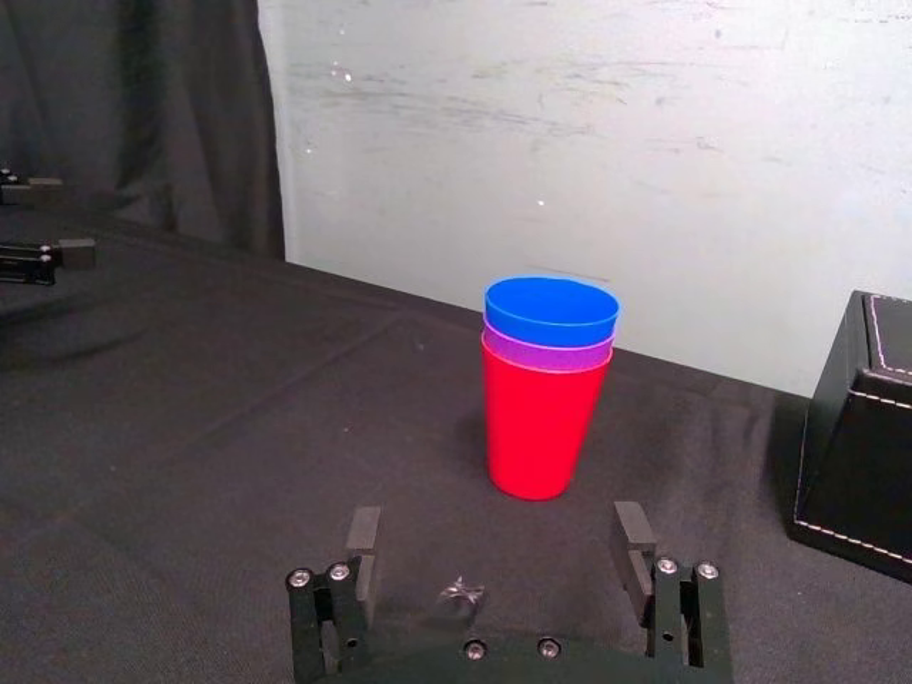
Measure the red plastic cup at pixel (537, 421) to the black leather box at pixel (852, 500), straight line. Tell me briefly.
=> Roughly 147 millimetres in a straight line.
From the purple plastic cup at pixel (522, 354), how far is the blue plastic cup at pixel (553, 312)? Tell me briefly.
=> They're about 49 millimetres apart.
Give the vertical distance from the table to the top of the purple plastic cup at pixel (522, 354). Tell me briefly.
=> It reaches 90 millimetres.
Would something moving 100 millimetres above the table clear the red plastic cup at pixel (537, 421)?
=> Yes
